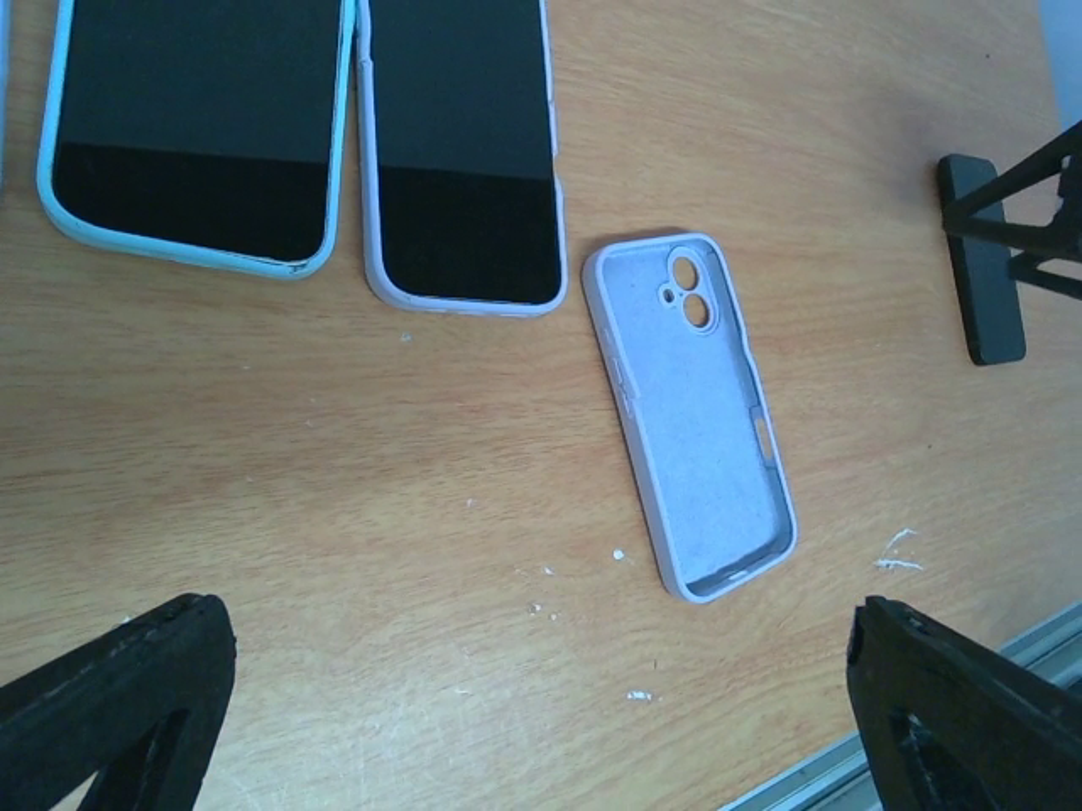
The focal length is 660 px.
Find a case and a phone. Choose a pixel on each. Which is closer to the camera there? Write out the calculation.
Case: at (685, 381), depth ≈ 28.9 cm
Phone: at (464, 195), depth ≈ 23.3 cm
Compare the depths: 23.3 < 28.9
Closer: phone
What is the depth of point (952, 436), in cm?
41.6
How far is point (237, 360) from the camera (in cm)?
19.6
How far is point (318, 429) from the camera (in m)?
0.21
